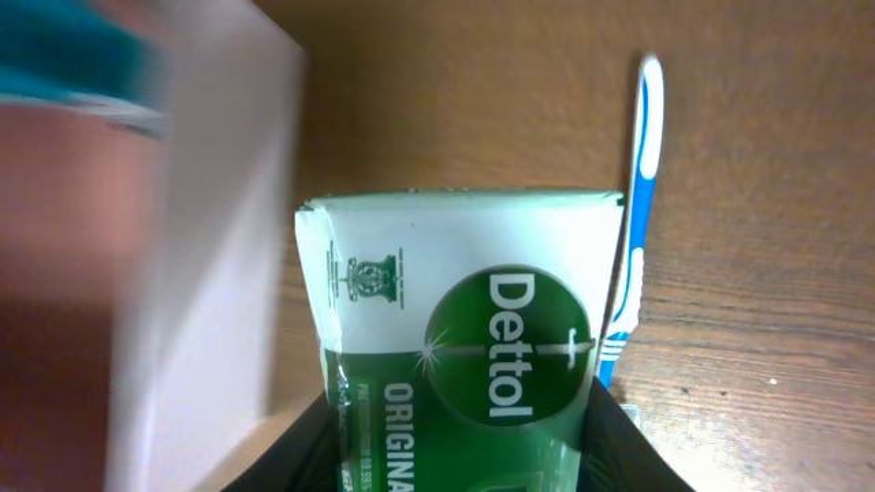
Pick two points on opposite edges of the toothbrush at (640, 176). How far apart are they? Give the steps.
Real span ≈ 13.3 cm
Edges: (615, 361), (657, 60)
Span in pixels = sqrt((657 - 615)^2 + (361 - 60)^2) = 304 px
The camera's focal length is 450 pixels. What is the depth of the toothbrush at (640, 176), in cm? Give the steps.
Depth = focal length * real span / span in pixels = 450 * 13.3 / 304 = 19.7 cm
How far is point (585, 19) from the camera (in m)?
0.199
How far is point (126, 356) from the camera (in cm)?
23.6
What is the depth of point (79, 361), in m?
0.240
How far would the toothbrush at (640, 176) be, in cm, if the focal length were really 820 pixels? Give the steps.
Depth = focal length * real span / span in pixels = 820 * 13.3 / 304 = 35.9 cm
